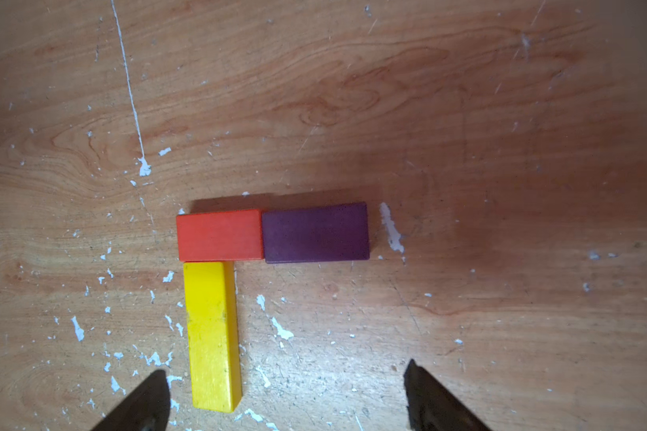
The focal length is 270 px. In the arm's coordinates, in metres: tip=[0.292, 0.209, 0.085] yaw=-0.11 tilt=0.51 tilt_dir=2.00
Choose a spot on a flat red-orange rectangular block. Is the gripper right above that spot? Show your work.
Flat red-orange rectangular block: pixel (219, 234)
Going straight down, the gripper lands at: (322, 316)
Offset right in the image ~ -0.062 m
Offset up in the image ~ 0.046 m
Image right, in the arm's axes = (cos(yaw), sin(yaw)) = (cos(-0.11), sin(-0.11)) = (0.994, -0.110)
Image up, in the arm's axes = (-sin(yaw), cos(yaw)) = (0.110, 0.994)
Move = offset right * image right + offset up * image up = -0.062 * (0.994, -0.110) + 0.046 * (0.110, 0.994) = (-0.057, 0.053) m
Target = tip + move = (0.292, 0.209) + (-0.057, 0.053) = (0.235, 0.262) m
Length of the move = sqrt((-0.057)**2 + 0.053**2) = 0.078 m
Lined up (within 0.02 m)? 0.078 >= 0.02, so no
